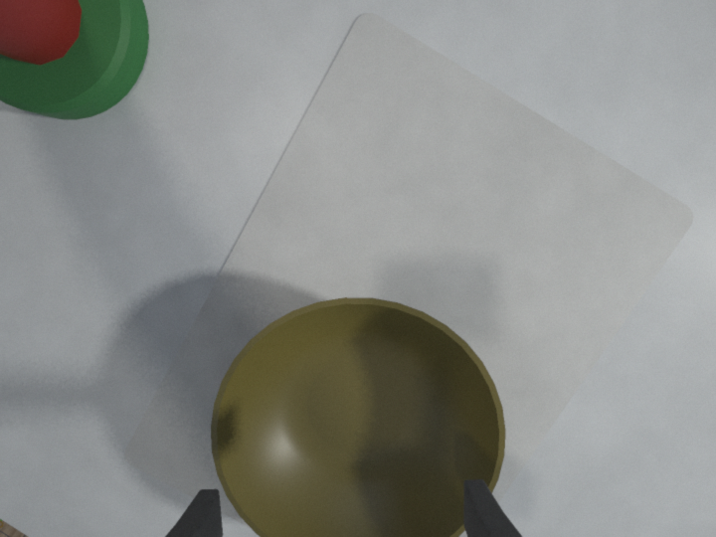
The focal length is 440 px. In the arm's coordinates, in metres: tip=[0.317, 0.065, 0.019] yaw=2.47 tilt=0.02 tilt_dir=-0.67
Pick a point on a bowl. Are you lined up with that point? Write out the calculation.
Bowl: at (356, 424)
Where the gripper would land: (350, 403)
Gap right in the picture: about 0.003 m
Gap up in the picture: about -0.013 m
Picture right, in the arm's axes = (cos(yaw), sin(yaw)) = (cos(2.47), sin(2.47)) = (-0.783, 0.622)
Picture up, in the arm's axes = (-sin(yaw), cos(yaw)) = (-0.622, -0.783)
Move = gap right * picture right + gap up * picture up = 0.003 * (-0.783, 0.622) + (-0.013) * (-0.622, -0.783) = (0.006, 0.012) m
Target = tip + move = (0.317, 0.065) + (0.006, 0.012) = (0.323, 0.077) m
Distance to move = sqrt(0.006^2 + 0.012^2) = 0.013 m
Lined up (within 0.02 m)? 0.013 < 0.02, so yes
